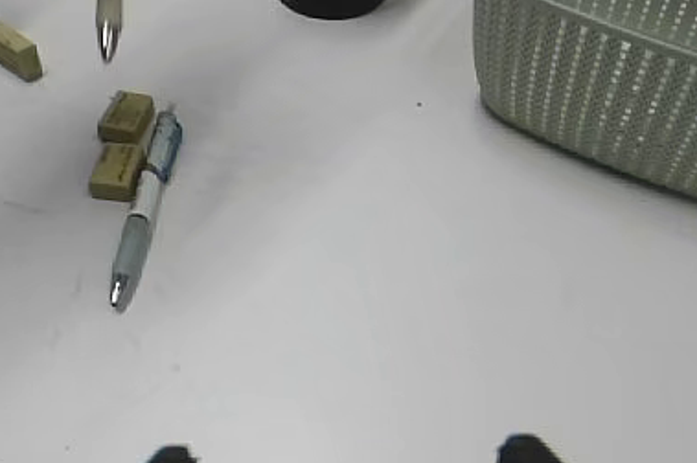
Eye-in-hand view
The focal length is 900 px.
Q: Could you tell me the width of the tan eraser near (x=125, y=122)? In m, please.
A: Approx. 0.025 metres
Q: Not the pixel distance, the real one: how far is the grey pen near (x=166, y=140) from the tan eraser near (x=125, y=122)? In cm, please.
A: Approx. 2.3 centimetres
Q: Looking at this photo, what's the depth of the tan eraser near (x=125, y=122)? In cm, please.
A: Approx. 48.9 centimetres
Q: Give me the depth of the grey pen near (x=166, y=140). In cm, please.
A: Approx. 49.1 centimetres
